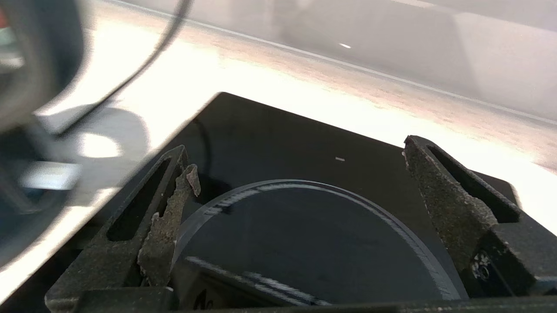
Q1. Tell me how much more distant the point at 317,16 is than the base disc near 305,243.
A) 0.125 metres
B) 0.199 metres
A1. A

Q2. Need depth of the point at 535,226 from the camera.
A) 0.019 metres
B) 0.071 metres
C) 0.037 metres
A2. B

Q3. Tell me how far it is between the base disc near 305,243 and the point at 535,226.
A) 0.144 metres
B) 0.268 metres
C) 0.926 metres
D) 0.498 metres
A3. A

